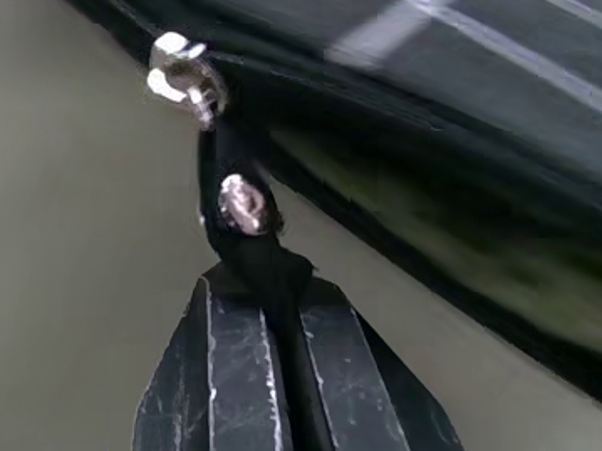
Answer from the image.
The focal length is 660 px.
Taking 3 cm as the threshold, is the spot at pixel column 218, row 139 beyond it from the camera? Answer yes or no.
yes
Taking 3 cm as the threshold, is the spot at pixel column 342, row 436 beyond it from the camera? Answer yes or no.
yes
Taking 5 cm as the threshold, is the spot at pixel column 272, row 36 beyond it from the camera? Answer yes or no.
yes
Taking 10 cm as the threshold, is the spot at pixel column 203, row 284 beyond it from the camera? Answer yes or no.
no
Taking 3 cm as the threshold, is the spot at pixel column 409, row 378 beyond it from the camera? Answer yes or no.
yes
